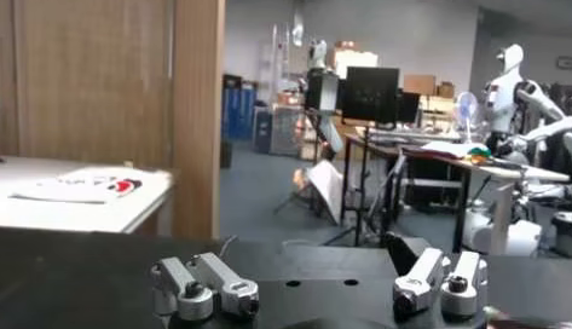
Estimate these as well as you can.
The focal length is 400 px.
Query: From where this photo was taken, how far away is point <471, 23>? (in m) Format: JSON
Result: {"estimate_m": 6.869}
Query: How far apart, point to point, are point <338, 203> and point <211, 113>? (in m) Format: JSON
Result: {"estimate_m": 2.508}
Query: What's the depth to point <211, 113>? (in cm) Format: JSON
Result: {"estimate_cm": 109.1}
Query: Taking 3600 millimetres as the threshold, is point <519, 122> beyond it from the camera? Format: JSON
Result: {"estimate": false}
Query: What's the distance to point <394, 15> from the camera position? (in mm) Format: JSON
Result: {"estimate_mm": 7059}
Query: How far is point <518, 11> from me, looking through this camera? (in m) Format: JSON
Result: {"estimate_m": 6.446}
